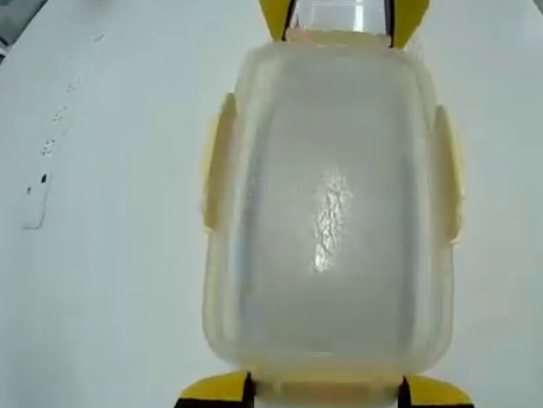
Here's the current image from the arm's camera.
1. Compared with the yellow end latch seen at column 325, row 384, is the point at column 236, row 16 farther from the camera?
Options: No | Yes
Yes
2. Give an estimate of the distance between the yellow end latch seen at column 325, row 384 and the point at column 236, row 16.
Options: 0.15 metres | 1.41 metres | 0.67 metres | 0.32 metres
0.32 metres
3. What's the distance from my viewpoint to the point at column 512, row 67?
Options: 0.10 metres | 0.05 metres | 0.19 metres
0.19 metres
4. How much distance separates the camera from the point at column 122, row 172?
Options: 0.39 metres | 0.67 metres | 1.14 metres | 0.23 metres
0.23 metres
5. Say which is nearer to the lens: the point at column 462, row 336 or the point at column 119, row 358.
Options: the point at column 119, row 358 | the point at column 462, row 336
the point at column 462, row 336
